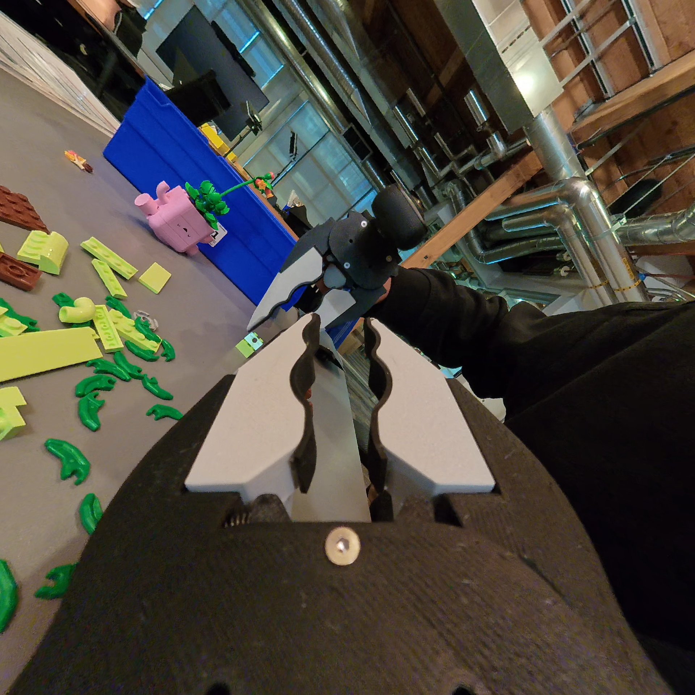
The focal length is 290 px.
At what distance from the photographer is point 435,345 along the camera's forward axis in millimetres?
426

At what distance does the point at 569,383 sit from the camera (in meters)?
0.313

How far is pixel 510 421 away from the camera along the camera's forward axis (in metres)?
0.350

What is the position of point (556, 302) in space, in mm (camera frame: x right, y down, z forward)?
(2150, -464, 3003)

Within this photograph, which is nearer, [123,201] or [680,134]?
[123,201]

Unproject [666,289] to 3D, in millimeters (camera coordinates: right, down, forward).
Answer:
(2856, -523, 2606)

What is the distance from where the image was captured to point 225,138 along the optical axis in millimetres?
4742

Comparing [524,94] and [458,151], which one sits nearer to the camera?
[524,94]

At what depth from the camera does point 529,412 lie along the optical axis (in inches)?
12.98

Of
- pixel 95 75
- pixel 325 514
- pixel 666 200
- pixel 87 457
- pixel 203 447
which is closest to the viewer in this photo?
pixel 203 447

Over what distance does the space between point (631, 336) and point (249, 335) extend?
393 mm

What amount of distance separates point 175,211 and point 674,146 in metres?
3.744

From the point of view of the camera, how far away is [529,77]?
2.055 meters

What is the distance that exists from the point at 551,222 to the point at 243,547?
3168mm

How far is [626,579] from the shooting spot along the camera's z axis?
0.196 meters

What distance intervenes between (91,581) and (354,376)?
4420mm

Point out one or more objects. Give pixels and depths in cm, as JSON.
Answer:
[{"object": "black sleeve", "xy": [470, 323], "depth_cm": 41.5}]

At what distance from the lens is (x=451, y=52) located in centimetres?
313.1
